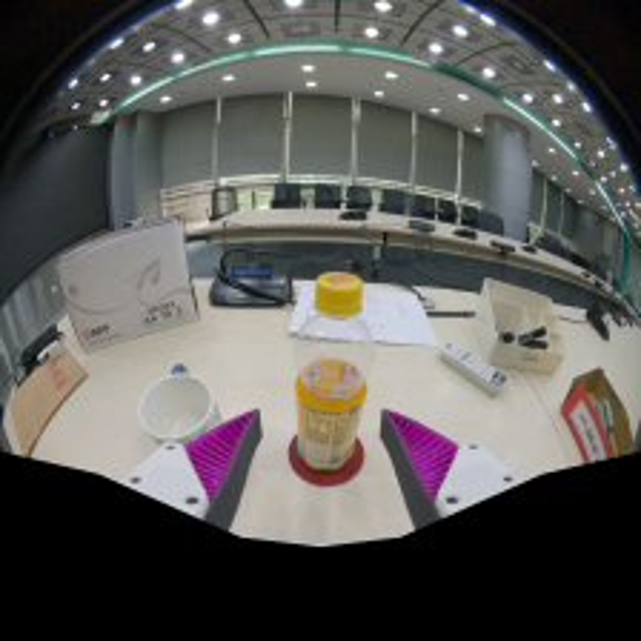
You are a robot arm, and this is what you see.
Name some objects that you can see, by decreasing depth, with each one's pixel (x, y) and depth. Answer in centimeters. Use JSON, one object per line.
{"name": "black office chair", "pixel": [467, 216], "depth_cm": 500.1}
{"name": "black office chair", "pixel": [447, 210], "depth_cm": 485.2}
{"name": "black office chair", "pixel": [422, 207], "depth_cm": 464.2}
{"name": "black office chair", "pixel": [393, 201], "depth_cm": 453.9}
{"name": "black office chair", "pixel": [356, 196], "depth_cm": 447.3}
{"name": "black office chair", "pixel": [327, 196], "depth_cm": 425.6}
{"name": "black office chair", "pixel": [287, 196], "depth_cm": 414.5}
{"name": "black office chair", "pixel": [487, 221], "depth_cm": 264.0}
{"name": "white paper sheet", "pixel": [390, 316], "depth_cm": 53.1}
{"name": "beige storage box", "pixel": [502, 304], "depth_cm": 43.0}
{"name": "white remote control", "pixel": [473, 367], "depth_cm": 36.4}
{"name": "white mug", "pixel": [178, 407], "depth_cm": 27.2}
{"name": "red round coaster", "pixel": [341, 476], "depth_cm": 23.8}
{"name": "orange juice bottle", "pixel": [333, 350], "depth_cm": 15.7}

